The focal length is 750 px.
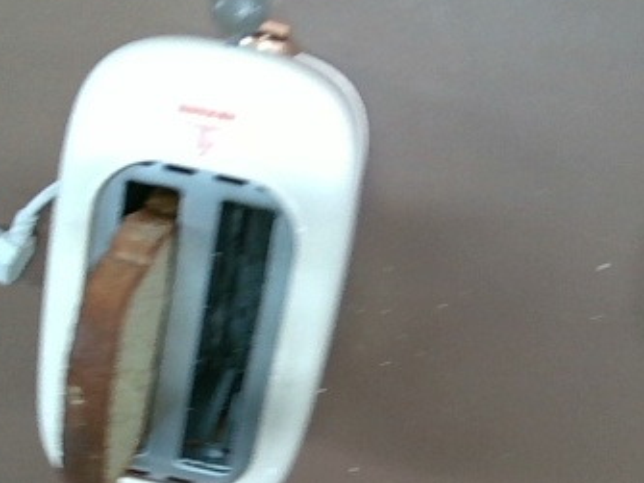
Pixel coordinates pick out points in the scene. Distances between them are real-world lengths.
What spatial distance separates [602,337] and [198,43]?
325mm

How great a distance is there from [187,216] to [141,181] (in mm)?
28

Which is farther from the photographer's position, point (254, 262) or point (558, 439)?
point (558, 439)

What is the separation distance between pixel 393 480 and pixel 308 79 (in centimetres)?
31.2

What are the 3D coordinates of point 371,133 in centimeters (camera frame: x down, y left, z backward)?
(-6.5, -3.0, -46.8)

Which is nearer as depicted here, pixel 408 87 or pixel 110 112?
pixel 110 112

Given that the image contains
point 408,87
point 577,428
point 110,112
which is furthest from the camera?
point 577,428

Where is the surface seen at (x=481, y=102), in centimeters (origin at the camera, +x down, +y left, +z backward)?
(-8.2, -9.5, -46.2)

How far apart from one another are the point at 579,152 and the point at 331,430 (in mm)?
240

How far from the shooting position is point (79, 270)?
0.319 m

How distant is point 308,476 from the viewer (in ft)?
1.693

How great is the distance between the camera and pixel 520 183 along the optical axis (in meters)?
0.470

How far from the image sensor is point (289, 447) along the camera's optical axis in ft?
1.121

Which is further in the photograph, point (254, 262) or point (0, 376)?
point (0, 376)

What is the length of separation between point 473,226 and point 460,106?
0.241 ft

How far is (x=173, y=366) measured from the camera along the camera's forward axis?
0.334 meters

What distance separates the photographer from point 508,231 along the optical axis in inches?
18.77

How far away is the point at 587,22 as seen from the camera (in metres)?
0.451

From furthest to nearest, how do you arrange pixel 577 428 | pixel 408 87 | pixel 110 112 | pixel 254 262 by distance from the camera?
pixel 577 428 > pixel 408 87 > pixel 254 262 > pixel 110 112

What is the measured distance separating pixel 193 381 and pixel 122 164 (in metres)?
0.103

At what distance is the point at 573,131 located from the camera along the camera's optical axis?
1.522ft

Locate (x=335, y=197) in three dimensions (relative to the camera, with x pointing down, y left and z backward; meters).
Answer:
(-0.018, -0.005, -0.316)

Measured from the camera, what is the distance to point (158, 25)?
0.458 m
